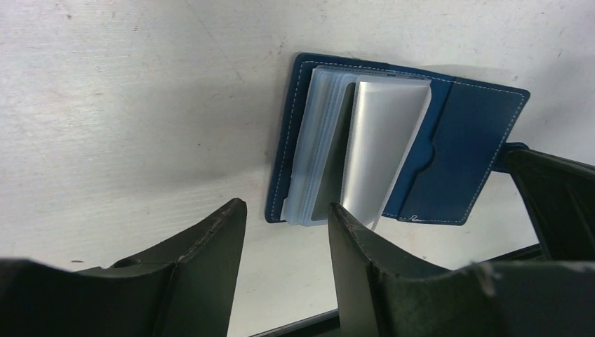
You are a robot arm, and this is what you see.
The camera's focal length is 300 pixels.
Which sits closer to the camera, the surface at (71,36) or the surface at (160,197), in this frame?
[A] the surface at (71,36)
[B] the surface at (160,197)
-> A
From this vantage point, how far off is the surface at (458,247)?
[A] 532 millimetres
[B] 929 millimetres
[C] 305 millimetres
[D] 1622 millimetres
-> C
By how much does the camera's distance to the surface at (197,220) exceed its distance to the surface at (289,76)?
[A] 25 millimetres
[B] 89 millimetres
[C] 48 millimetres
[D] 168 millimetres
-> A
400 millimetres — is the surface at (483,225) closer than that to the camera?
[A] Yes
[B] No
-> A
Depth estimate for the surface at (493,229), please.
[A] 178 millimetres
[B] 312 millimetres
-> B
